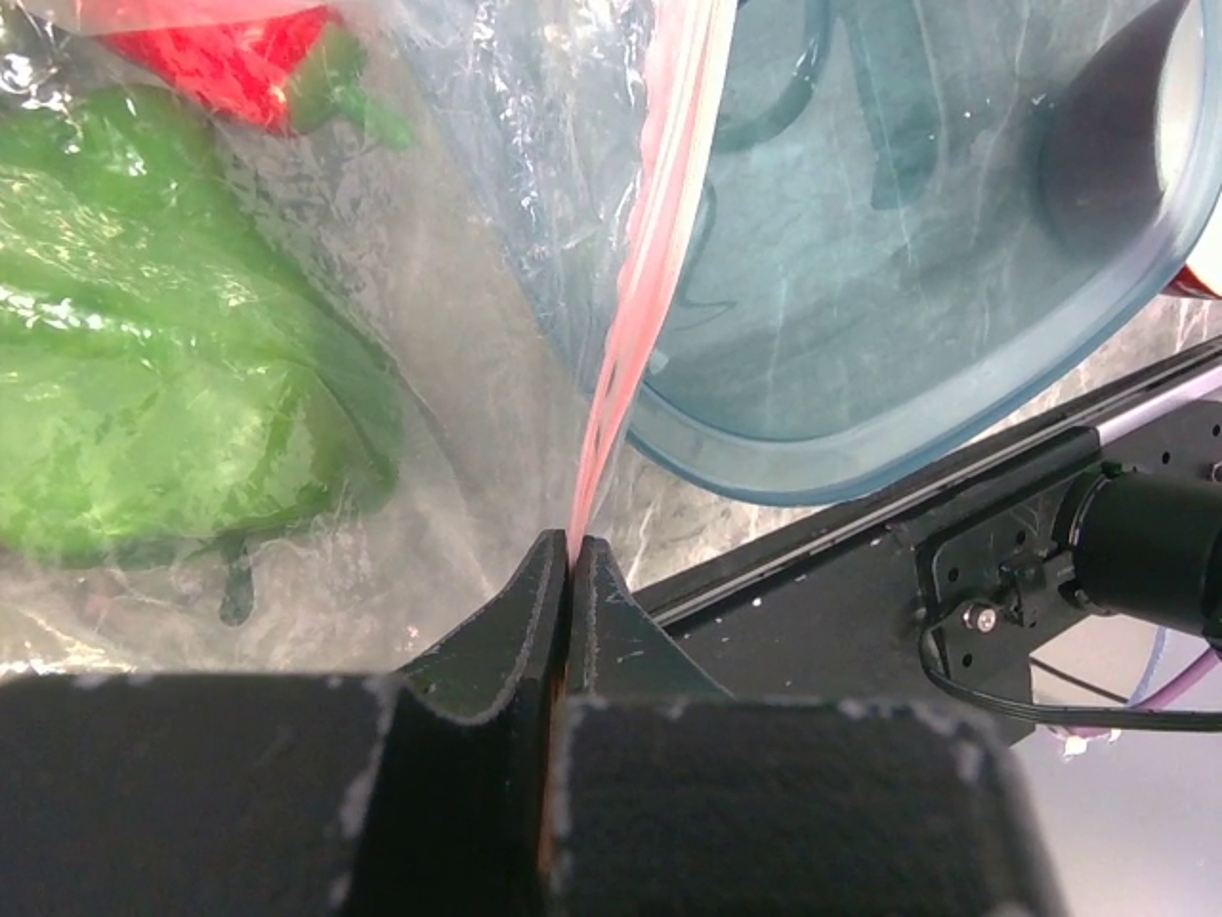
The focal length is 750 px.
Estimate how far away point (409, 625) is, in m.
0.223
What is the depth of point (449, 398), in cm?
22.0
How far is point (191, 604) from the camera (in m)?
0.202
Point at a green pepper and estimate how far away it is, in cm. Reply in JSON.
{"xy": [193, 400], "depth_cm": 19.5}
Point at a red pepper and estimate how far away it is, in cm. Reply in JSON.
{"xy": [277, 75], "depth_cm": 19.1}
